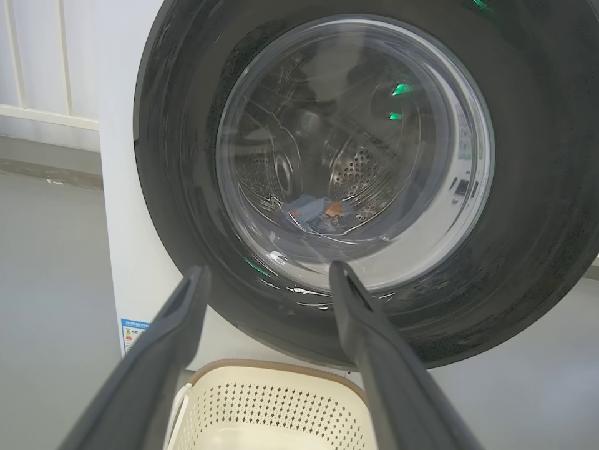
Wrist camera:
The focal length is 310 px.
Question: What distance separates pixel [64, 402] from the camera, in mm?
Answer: Roughly 472 millimetres.

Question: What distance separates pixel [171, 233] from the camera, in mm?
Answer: Roughly 382 millimetres.

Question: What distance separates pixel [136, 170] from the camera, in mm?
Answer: Roughly 373 millimetres.

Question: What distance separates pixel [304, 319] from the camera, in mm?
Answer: Roughly 409 millimetres.

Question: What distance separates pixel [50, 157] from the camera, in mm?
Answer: Roughly 1000 millimetres.

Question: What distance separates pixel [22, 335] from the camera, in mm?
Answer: Roughly 553 millimetres.

